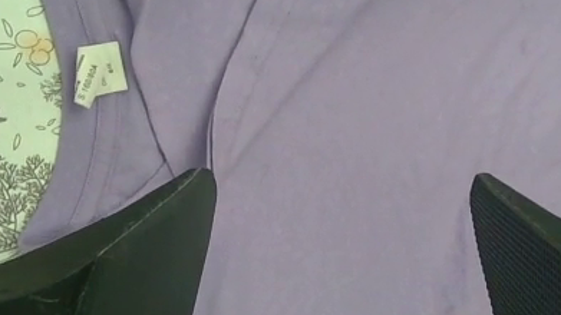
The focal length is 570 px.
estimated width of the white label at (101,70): 22 millimetres.
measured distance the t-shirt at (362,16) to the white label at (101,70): 160 millimetres.
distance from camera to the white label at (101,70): 271 millimetres.
